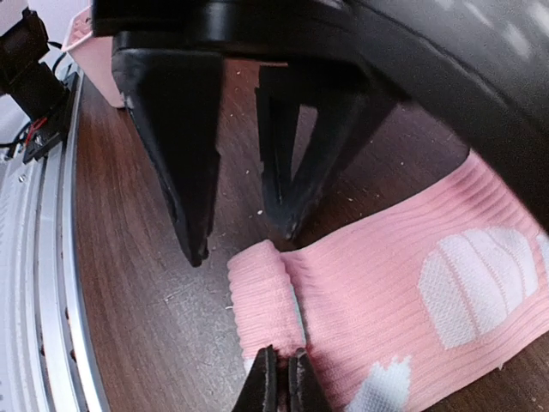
depth at the spot at 175,164 ... 2.7in.
the spot at 292,209 camera depth ... 4.6in.
the spot at 262,263 z-depth ... 4.5in.
the spot at 40,96 depth from viewpoint ... 10.2in.
